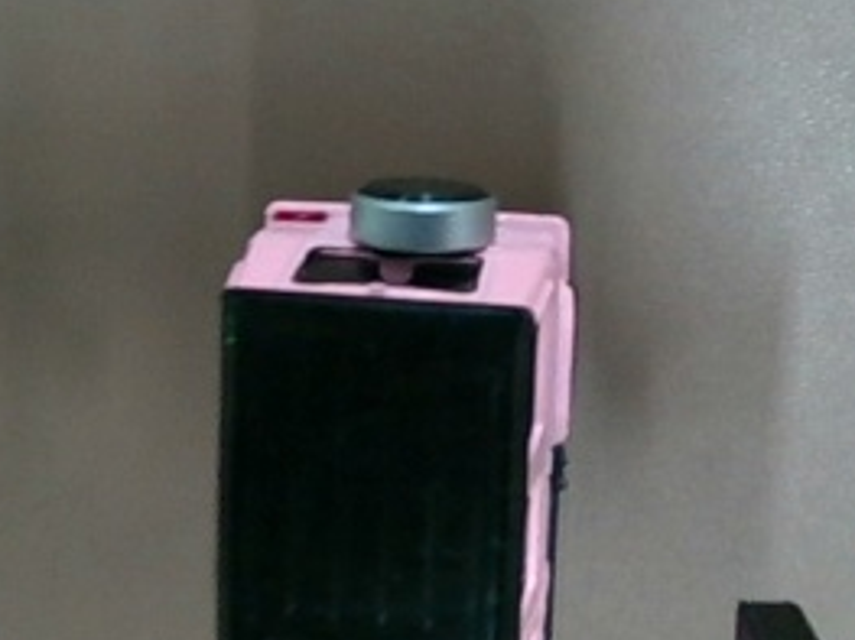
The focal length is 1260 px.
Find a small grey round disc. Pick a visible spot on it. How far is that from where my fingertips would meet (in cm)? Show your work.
Where the fingertips would meet: at (366, 626), depth ≈ 16.4 cm
Small grey round disc: at (417, 216), depth ≈ 17.2 cm
Ahead = object depth - fingertip depth = 17.2 - 16.4 = 0.8 cm
Right of the fingertips ≈ 0.7 cm
Down from the fingertips ≈ -5.3 cm
Distance = sqrt(ahead^2 + right^2 + down^2) = sqrt(0.8^2 + 0.7^2 + (-5.3)^2) = 5.4 cm
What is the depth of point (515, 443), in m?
0.162
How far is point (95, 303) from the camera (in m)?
0.228
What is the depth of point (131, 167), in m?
0.224
